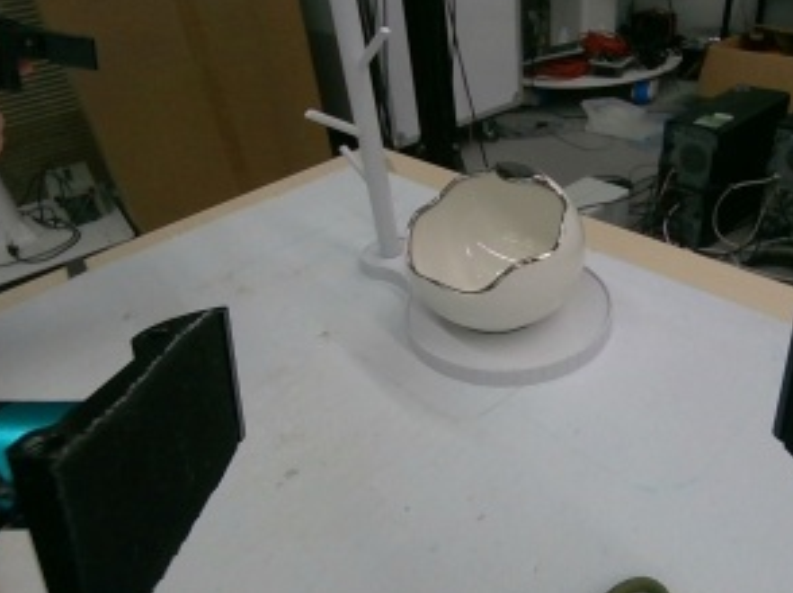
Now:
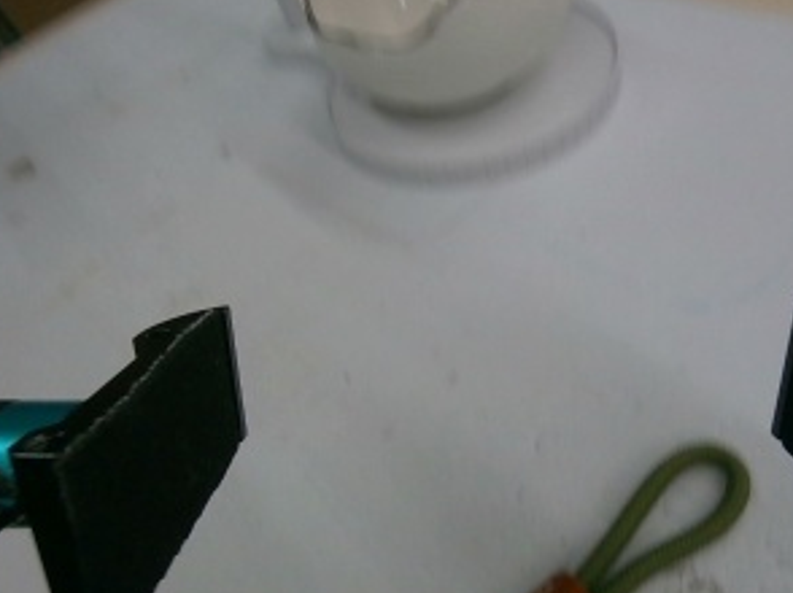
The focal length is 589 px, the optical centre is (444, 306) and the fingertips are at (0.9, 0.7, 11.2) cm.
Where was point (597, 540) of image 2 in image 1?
out of view
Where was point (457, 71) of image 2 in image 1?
[505, 310]
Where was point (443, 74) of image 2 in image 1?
[497, 310]
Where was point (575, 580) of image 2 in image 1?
out of view
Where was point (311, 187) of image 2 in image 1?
[388, 370]
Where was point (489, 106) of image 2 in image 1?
[521, 330]
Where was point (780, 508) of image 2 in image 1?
out of view
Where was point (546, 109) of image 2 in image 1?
[562, 340]
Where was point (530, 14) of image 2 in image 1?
[555, 282]
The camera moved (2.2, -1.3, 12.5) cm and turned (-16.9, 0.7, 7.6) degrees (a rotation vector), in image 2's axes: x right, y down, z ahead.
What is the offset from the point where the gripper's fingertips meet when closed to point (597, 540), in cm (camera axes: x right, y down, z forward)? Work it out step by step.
In image 1: out of view, so can't triangulate
Depth ≈ 18.3 cm
Right of the camera = (x - centre x) · depth / focal length = (597 - 444) · 18.3 / 589 = 4.8 cm
Down from the camera = (y - centre y) · depth / focal length = (540 - 306) · 18.3 / 589 = 7.3 cm
Offset = (right, down, depth) - fingertips = (4.8, 7.3, 18.3) - (0.9, 0.7, 11.2) = (3.9, 6.6, 7.1) cm
Between the fingers? no
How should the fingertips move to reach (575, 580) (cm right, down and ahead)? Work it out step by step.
In image 1: out of view, so can't triangulate
Depth ≈ 16.7 cm
Right of the camera ≈ 3.8 cm
Down from the camera ≈ 7.9 cm
Offset = (right, down, depth) - fingertips = (3.8, 7.9, 16.7) - (0.9, 0.7, 11.2) = (2.9, 7.2, 5.5) cm
Between the fingers? no
